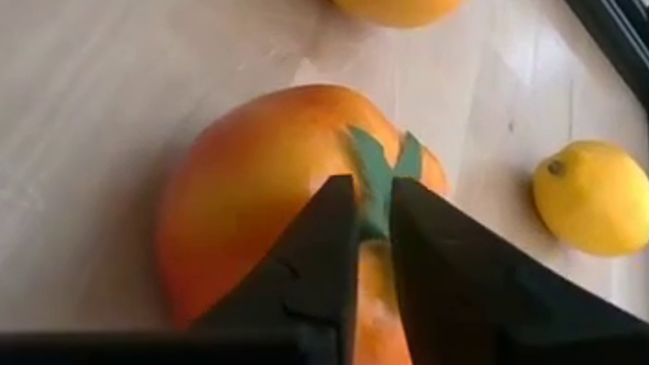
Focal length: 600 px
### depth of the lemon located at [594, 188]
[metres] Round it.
Around 0.27m

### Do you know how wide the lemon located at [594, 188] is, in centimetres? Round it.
Around 5cm

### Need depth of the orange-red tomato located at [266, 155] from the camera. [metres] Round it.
Around 0.12m

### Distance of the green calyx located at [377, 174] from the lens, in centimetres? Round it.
Around 12cm

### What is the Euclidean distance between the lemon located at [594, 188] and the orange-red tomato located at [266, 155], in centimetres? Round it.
Around 20cm

